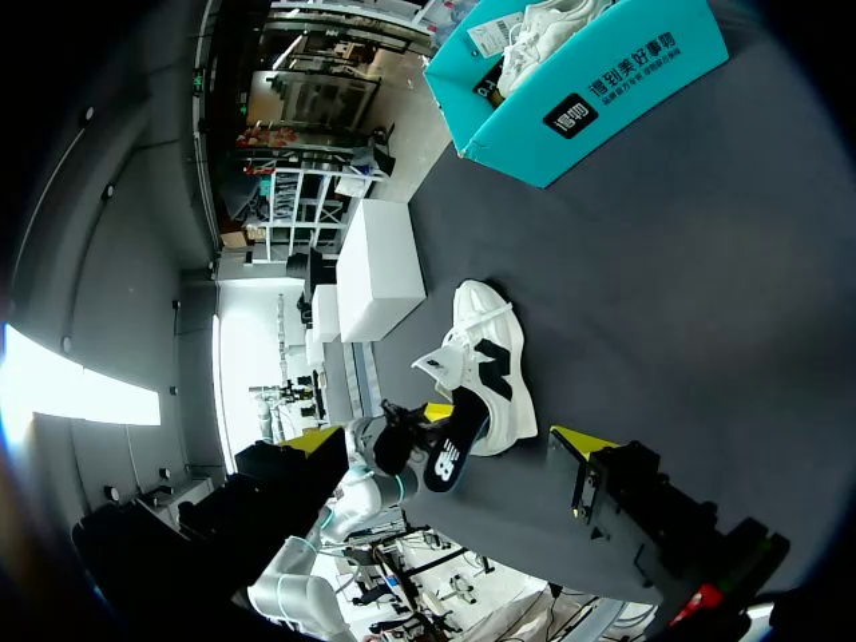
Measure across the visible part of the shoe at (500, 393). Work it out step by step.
Real size ≈ 21.6 cm
Opposite edges: (453, 323), (531, 437)
Size in pixels = √((531 − 453)² + (437 − 323)²) = 138 px
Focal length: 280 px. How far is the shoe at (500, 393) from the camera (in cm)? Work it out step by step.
Distance from the camera = focal length × real size ÷ size in pixels = 280 × 21.6 ÷ 138 = 43.8 cm
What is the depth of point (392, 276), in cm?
65.3
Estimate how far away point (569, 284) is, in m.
0.352
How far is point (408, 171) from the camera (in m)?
2.550
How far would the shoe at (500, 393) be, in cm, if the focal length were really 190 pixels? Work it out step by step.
Distance from the camera = focal length × real size ÷ size in pixels = 190 × 21.6 ÷ 138 = 29.7 cm
